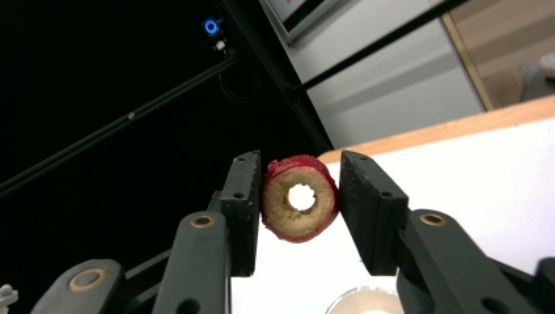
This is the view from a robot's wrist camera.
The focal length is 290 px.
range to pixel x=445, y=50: 1273mm
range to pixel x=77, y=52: 1160mm
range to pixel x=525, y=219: 207mm
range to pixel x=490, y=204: 238mm
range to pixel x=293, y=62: 1791mm
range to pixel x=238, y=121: 1526mm
